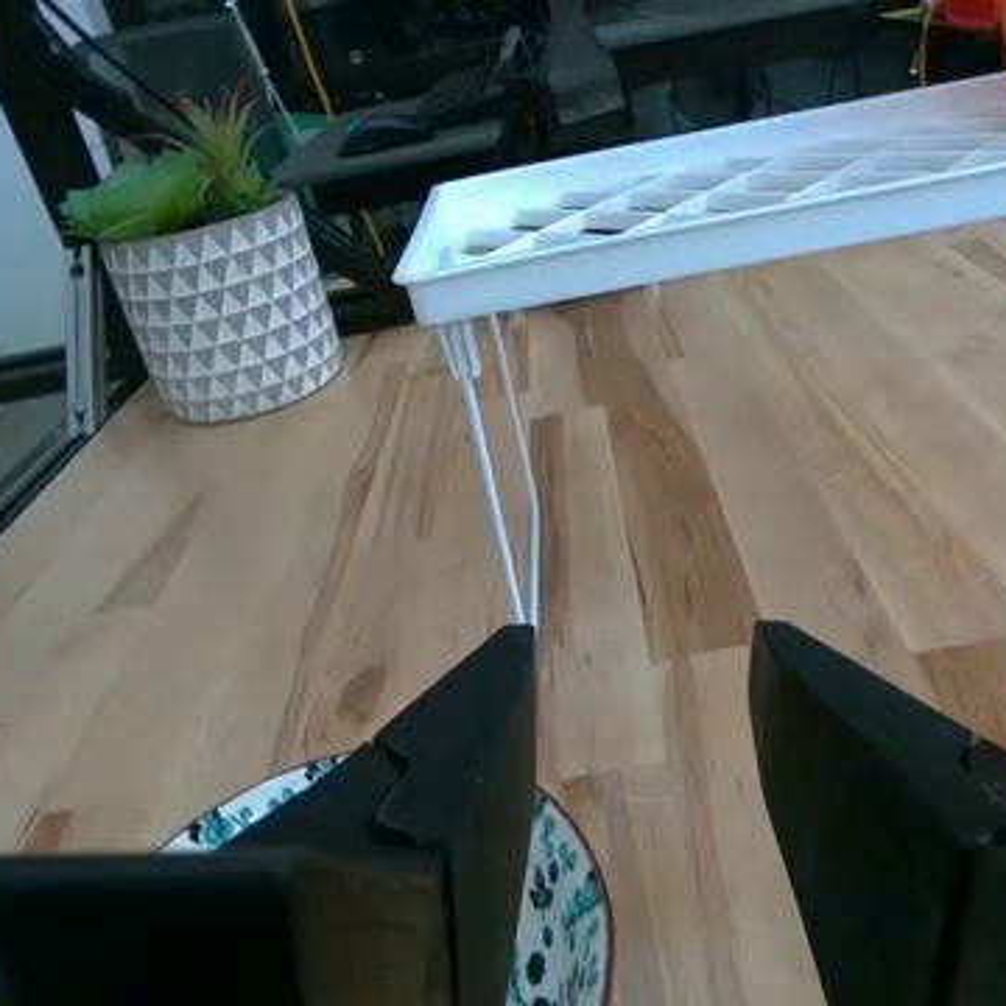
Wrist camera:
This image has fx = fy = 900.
- If you faced the camera, which of your ears, right or left, would be farther from the white rack near column 708, row 183?
Options: left | right
- right
- Which side edge of the image, left or right, would the potted green plant near column 194, row 224 reach first if pushed sideways along the shortest route out?
Options: right | left
- left
